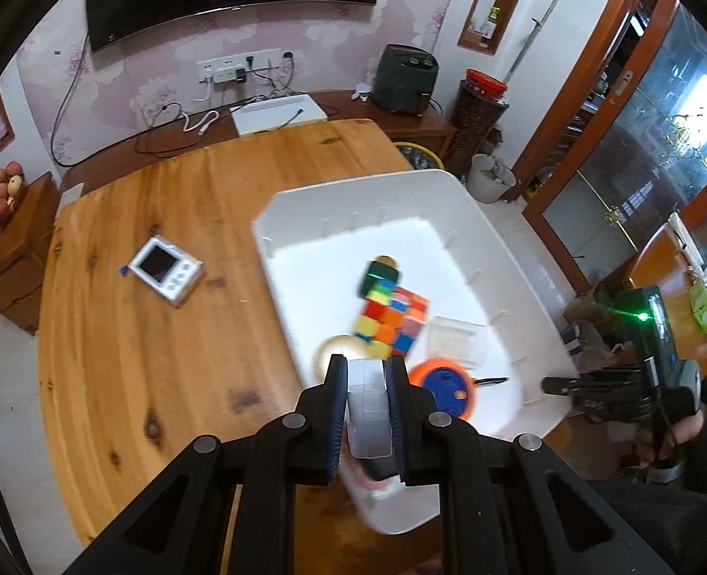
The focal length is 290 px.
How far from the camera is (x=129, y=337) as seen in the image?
264 mm

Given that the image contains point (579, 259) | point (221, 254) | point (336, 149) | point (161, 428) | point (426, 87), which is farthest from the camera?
point (579, 259)

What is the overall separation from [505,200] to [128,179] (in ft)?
5.864

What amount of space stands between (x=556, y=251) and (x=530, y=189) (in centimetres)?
43.3

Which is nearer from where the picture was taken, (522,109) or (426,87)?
(426,87)

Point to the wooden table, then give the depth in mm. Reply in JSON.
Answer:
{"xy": [150, 352], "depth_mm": 262}

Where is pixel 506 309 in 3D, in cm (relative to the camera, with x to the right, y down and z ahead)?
(17.6, 2.5, 30.6)

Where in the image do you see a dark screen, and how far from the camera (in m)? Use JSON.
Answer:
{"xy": [163, 267], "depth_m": 0.286}

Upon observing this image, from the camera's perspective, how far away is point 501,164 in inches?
53.78

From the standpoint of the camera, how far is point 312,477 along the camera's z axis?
0.207 feet

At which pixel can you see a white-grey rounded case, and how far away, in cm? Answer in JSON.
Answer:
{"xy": [368, 409], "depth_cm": 10.8}

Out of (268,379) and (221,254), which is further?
(221,254)

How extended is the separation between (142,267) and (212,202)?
14.0 cm

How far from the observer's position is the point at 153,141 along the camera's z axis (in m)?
0.843

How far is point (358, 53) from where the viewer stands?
1002 millimetres

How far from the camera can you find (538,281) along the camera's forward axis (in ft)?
4.242

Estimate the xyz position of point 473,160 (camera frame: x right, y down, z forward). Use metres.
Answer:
(0.642, -0.685, 1.383)

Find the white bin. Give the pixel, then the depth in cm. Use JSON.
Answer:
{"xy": [365, 182], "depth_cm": 30.8}

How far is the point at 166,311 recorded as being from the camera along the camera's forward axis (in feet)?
0.944

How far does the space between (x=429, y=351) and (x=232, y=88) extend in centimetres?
122.9

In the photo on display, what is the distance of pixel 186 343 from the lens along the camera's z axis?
0.904 ft
